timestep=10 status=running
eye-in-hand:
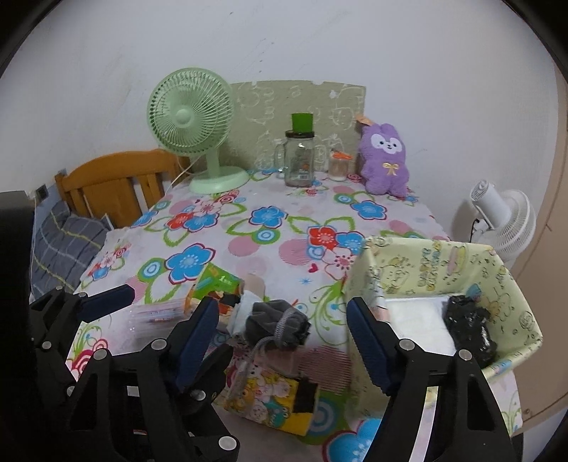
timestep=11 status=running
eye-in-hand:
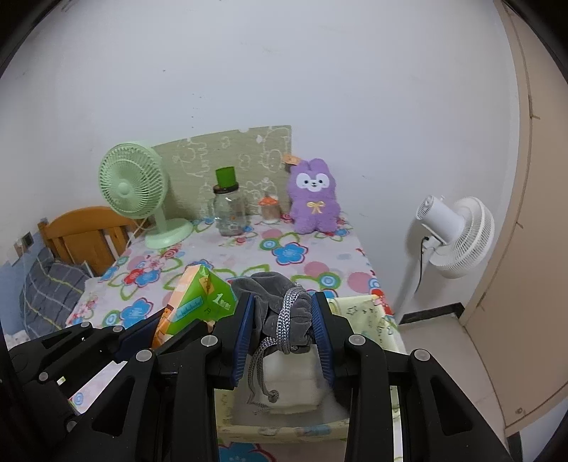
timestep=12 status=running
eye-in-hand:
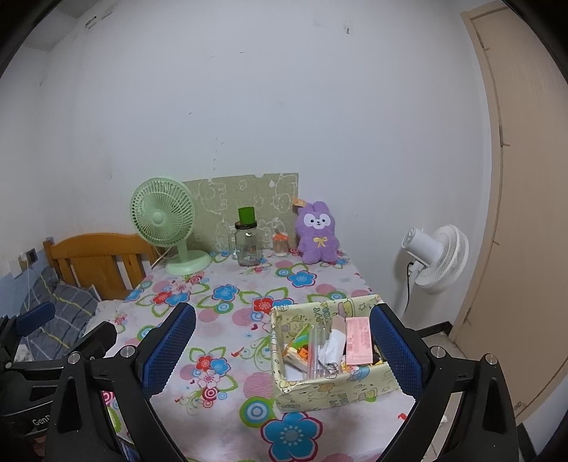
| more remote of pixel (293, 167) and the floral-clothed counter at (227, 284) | Pixel (293, 167) |
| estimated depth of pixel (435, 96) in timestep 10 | 428 millimeters |
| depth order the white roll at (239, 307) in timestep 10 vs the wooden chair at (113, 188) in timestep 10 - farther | The wooden chair |
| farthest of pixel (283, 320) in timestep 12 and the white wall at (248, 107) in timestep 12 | The white wall at (248, 107) in timestep 12 |
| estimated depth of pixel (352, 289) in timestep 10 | 216 millimeters |
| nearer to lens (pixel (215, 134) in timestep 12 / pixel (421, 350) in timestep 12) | Pixel (421, 350) in timestep 12 |
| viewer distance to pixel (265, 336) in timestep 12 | 411 millimeters |
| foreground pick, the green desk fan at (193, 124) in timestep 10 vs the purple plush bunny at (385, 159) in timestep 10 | The green desk fan |
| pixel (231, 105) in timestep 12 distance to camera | 640 millimeters |
